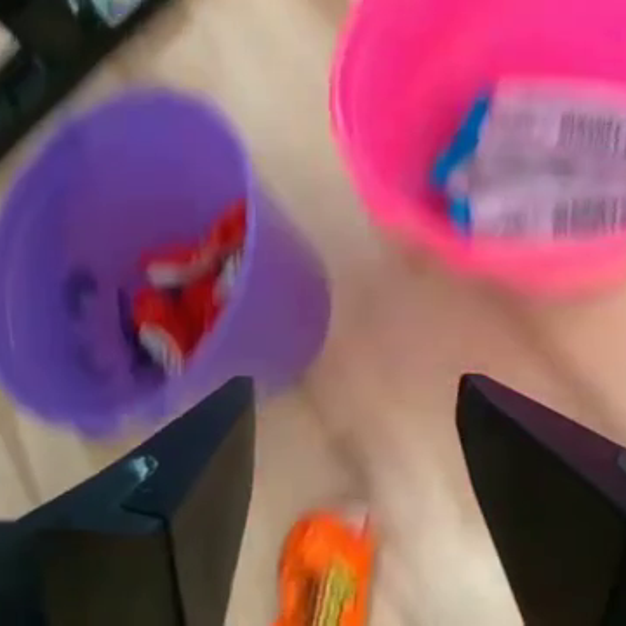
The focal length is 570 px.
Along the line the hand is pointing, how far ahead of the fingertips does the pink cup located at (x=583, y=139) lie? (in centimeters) 16.8cm
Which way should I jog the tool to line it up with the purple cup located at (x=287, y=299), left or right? Left
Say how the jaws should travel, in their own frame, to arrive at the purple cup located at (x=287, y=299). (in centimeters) Left: 2.4cm; down: 2.6cm; forward: 13.5cm
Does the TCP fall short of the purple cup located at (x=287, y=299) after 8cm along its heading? Yep
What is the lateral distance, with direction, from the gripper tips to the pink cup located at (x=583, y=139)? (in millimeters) Right: 109mm
